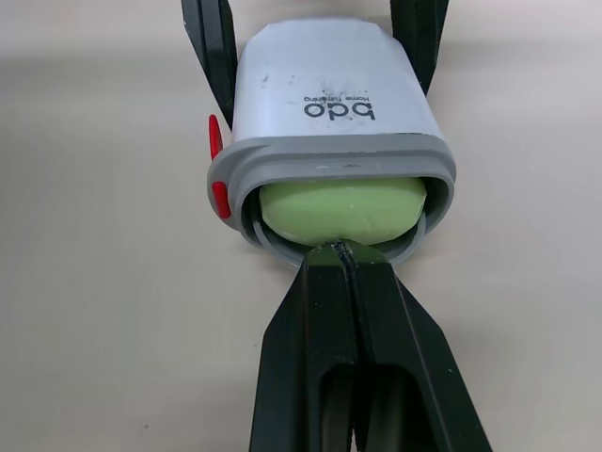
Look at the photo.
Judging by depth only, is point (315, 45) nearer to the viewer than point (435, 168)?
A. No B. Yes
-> A
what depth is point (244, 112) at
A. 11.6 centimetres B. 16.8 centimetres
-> A
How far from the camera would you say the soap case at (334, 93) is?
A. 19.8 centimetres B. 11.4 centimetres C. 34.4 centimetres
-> B
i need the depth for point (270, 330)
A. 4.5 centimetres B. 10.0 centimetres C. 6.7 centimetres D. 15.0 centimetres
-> C
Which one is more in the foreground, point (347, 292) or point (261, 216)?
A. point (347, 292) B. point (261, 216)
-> A
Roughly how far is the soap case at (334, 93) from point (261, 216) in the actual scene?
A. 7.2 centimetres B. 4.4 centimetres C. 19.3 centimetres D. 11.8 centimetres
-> B
